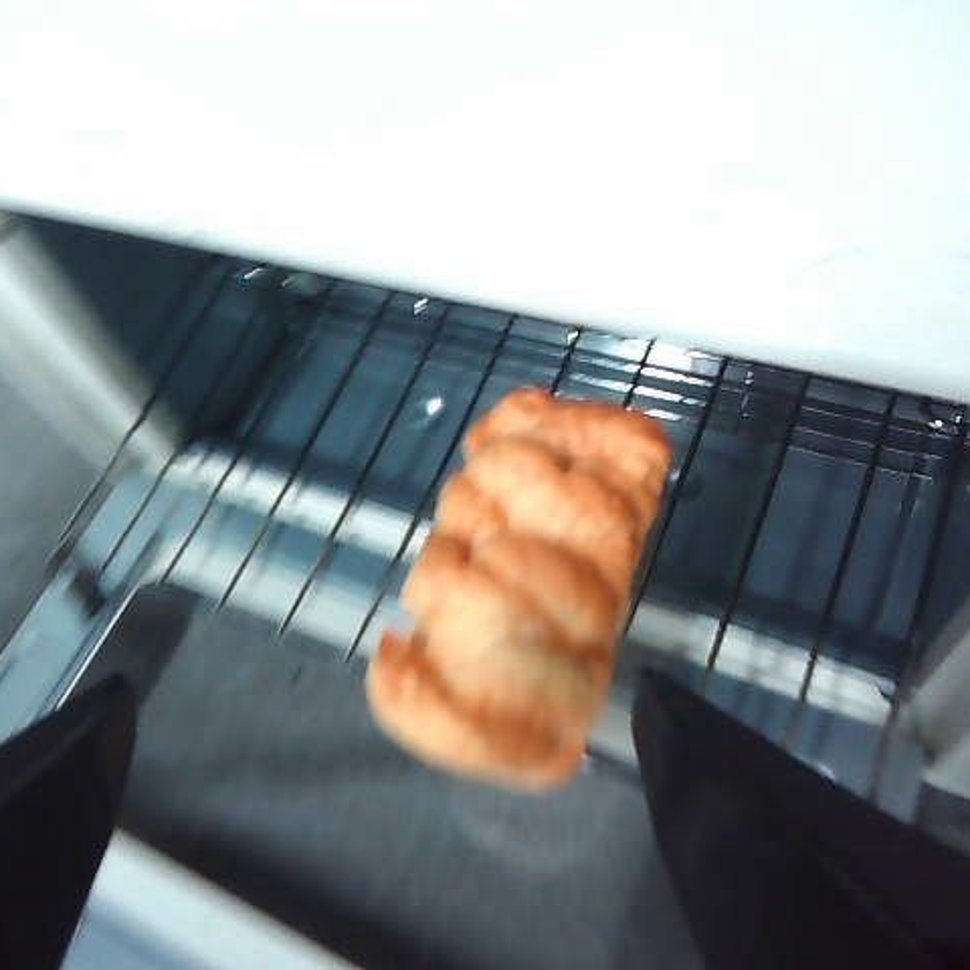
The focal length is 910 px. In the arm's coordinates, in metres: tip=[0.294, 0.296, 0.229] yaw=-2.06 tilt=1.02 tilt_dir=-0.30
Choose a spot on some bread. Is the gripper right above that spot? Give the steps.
Bread: at (528, 576)
Where the gripper would land: (570, 945)
Error right in the picture ≈ 0.012 m (measured in the arm's xy plane; from this camera angle, the point appears left of the landing spot)
Error up in the picture ≈ 0.058 m
Picture right, in the arm's axes = (cos(yaw), sin(yaw)) = (cos(-2.06), sin(-2.06)) = (-0.470, -0.883)
Picture up, in the arm's axes = (-sin(yaw), cos(yaw)) = (0.883, -0.470)
Move = error right × picture right + error up × picture up = 0.012 × (-0.470, -0.883) + 0.058 × (0.883, -0.470) = (0.046, -0.038) m
New position = tip + move = (0.294, 0.296) + (0.046, -0.038) = (0.340, 0.258) m
Distance to move = √(0.046² + (-0.038)²) = 0.060 m
Lined up (within 0.02 m)? 0.060 ≥ 0.02, so no
